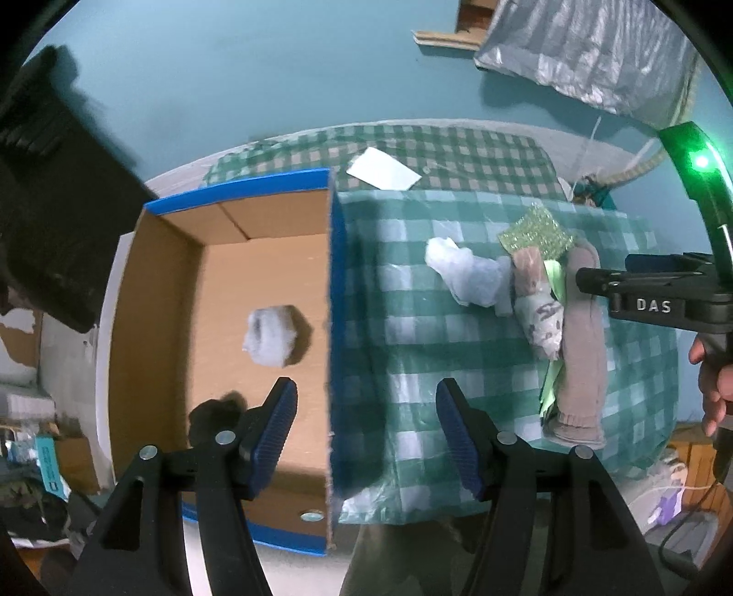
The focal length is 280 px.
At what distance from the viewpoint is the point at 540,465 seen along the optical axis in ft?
0.208

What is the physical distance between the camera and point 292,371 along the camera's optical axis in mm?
284

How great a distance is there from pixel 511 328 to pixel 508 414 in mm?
95

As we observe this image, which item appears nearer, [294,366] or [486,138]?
[294,366]

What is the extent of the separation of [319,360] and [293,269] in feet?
0.353

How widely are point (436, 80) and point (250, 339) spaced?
802 millimetres

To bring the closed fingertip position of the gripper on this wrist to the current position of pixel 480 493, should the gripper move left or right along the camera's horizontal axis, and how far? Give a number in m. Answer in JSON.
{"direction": "right", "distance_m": 0.033}

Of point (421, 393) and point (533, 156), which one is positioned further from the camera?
point (533, 156)

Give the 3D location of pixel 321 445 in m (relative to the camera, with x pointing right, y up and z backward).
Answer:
(-0.044, -0.141, -0.261)

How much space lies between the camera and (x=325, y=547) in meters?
0.144

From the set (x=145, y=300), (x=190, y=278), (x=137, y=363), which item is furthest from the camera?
(x=190, y=278)

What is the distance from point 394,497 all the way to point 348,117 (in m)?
0.908

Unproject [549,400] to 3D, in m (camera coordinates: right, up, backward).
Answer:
(0.198, -0.098, -0.243)

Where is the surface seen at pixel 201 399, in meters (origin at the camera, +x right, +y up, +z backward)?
(-0.193, -0.107, -0.278)

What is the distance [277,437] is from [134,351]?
253 mm

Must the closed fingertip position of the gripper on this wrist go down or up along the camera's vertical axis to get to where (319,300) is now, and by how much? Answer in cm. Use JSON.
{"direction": "up", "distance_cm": 4.4}

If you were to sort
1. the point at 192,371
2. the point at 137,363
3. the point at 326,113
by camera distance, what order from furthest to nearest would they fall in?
the point at 326,113, the point at 192,371, the point at 137,363

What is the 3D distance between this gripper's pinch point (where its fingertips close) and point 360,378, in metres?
0.152

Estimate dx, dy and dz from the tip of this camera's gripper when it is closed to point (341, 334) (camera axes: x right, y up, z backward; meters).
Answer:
(-0.022, 0.010, -0.133)

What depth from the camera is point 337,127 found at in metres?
0.738

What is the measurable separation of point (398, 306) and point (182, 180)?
3.364 ft

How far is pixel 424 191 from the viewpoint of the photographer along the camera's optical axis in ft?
1.092

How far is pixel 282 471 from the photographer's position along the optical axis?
0.254 meters

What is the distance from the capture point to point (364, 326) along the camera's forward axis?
292 mm

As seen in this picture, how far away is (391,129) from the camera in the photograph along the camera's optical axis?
0.732 m

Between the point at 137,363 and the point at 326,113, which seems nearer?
the point at 137,363

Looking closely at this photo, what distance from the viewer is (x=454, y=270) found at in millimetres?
266
